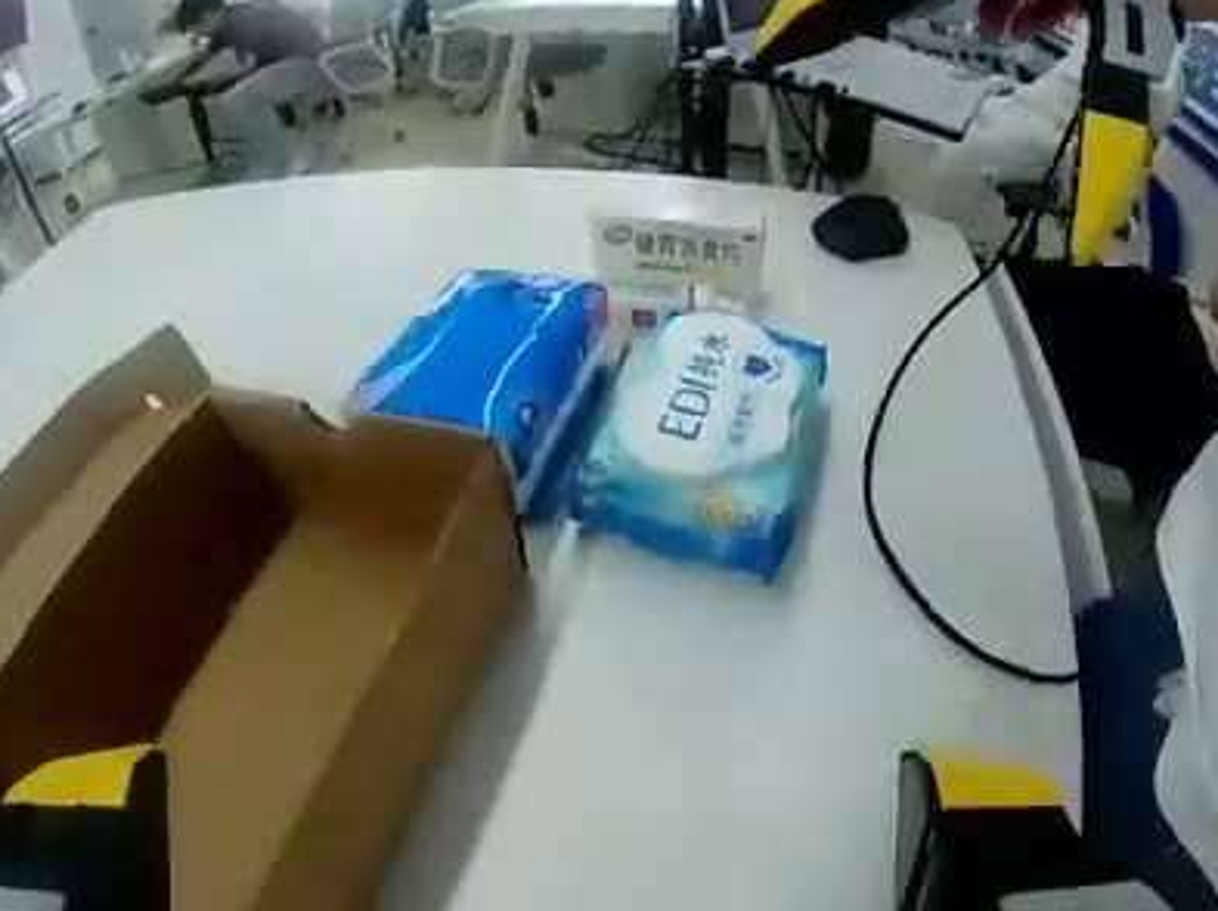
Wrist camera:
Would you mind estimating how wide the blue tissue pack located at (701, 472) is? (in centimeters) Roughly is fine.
Best guess: 10 cm.
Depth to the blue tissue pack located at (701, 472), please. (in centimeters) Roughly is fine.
The blue tissue pack located at (701, 472) sits about 26 cm away.
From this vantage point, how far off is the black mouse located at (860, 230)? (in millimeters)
454 mm, roughly.
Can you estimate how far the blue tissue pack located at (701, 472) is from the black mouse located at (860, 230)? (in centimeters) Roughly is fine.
It's about 34 cm.
